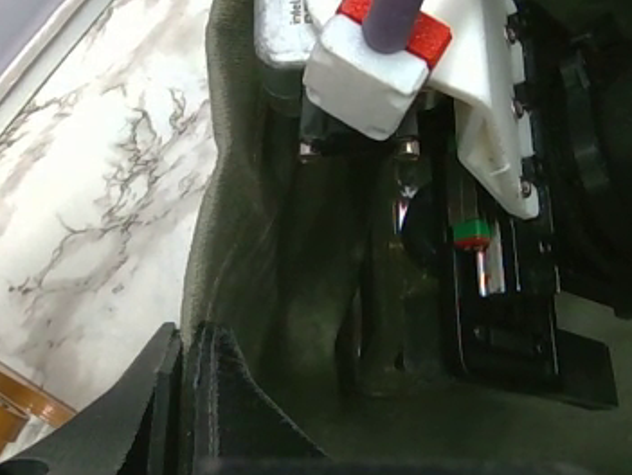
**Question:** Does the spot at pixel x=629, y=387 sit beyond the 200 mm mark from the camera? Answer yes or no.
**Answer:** yes

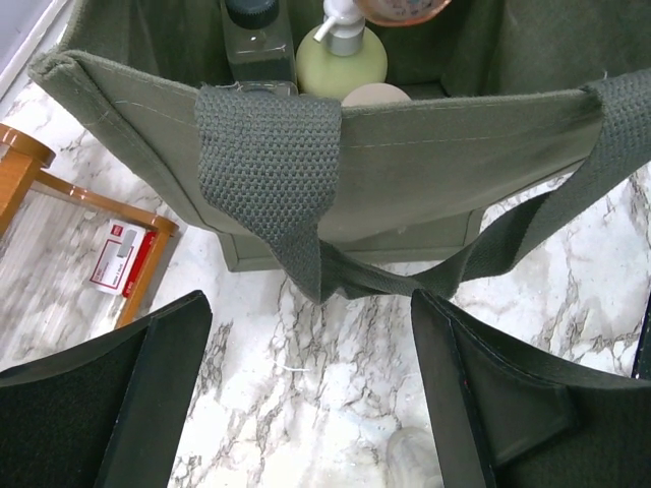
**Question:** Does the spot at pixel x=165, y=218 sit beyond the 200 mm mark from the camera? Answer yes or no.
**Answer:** yes

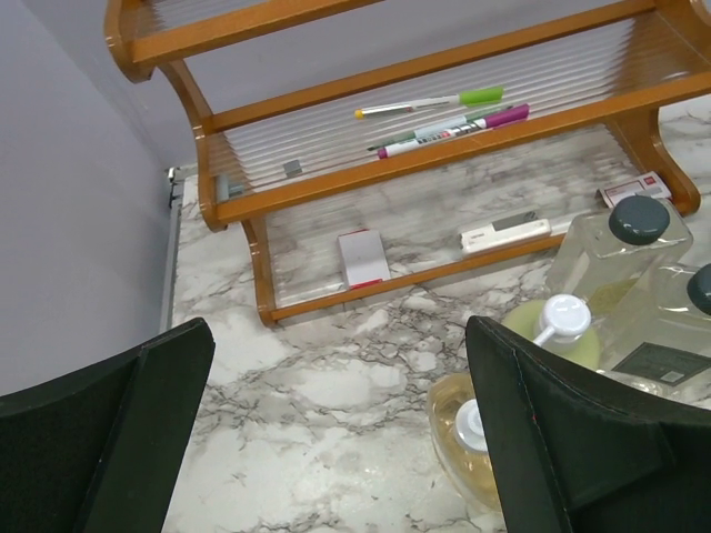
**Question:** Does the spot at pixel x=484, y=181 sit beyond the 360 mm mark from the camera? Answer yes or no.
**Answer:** yes

